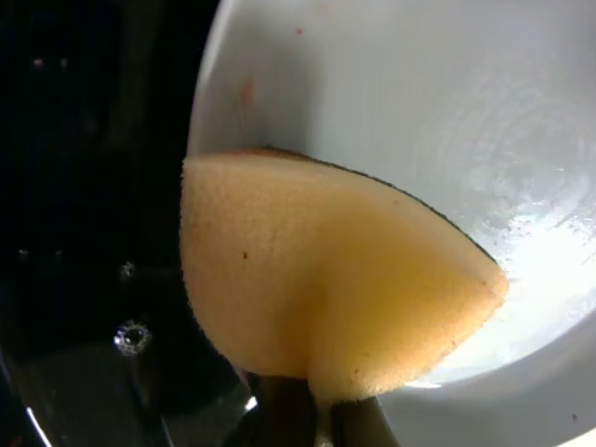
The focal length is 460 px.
Estimate the sponge's real width, not how big it looks in the image.
Answer: 5.0 centimeters
Give me the range from the camera to the sponge.
Answer: 7.5 centimeters
